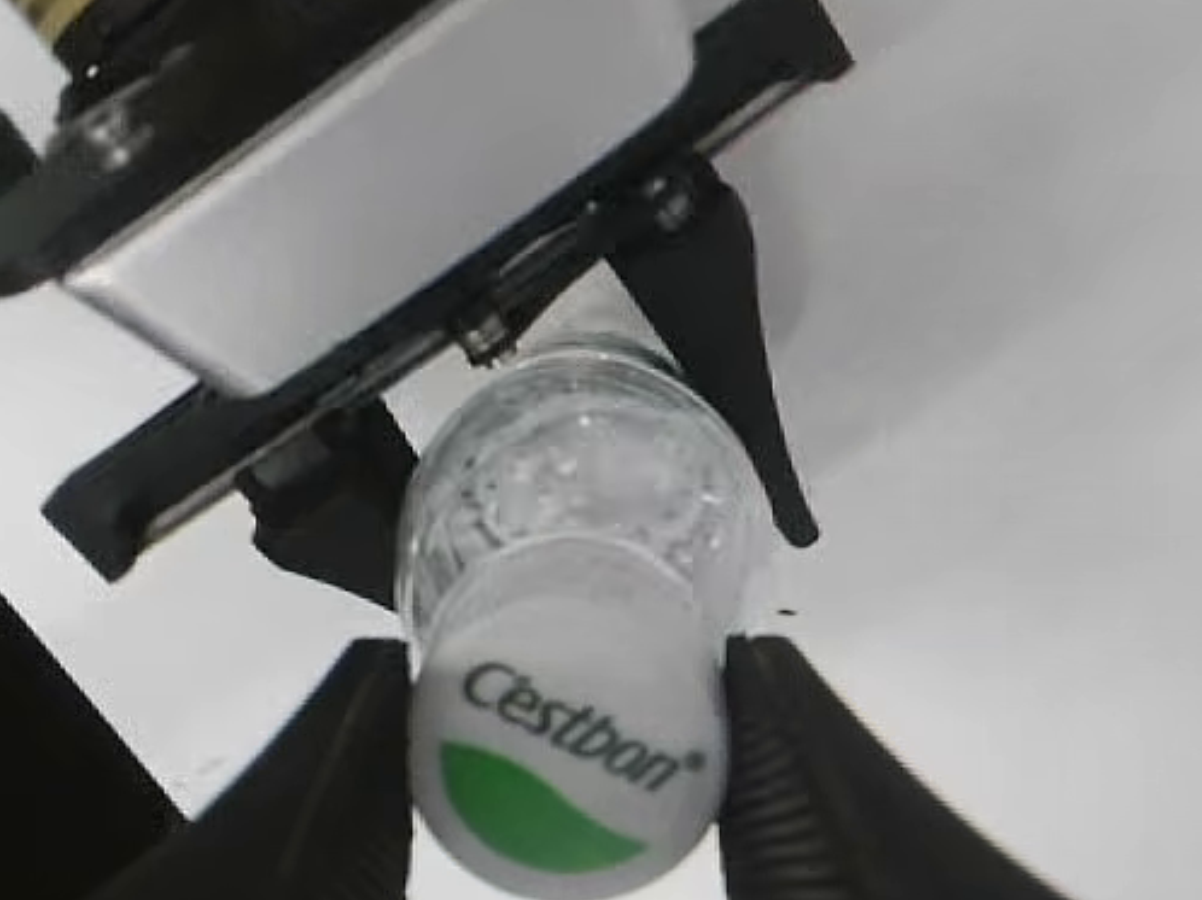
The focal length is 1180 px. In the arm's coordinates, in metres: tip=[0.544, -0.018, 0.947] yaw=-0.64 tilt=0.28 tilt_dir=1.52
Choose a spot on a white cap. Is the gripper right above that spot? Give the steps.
White cap: at (570, 754)
Spot straight below the gripper: (571, 727)
Error right in the picture ≈ 0.002 m
Error up in the picture ≈ 0.002 m
Picture right, in the arm's axes = (cos(yaw), sin(yaw)) = (cos(-0.64), sin(-0.64)) = (0.802, -0.597)
Picture up, in the arm's axes = (-sin(yaw), cos(yaw)) = (0.597, 0.802)
Move = error right × picture right + error up × picture up = 0.002 × (0.802, -0.597) + 0.002 × (0.597, 0.802) = (0.003, 0.000) m
Target = tip + move = (0.544, -0.018) + (0.003, 0.000) = (0.547, -0.018) m
Length of the move = √(0.003² + 0.000²) = 0.003 m
Lined up (within 0.02 m)? 0.003 < 0.02, so yes
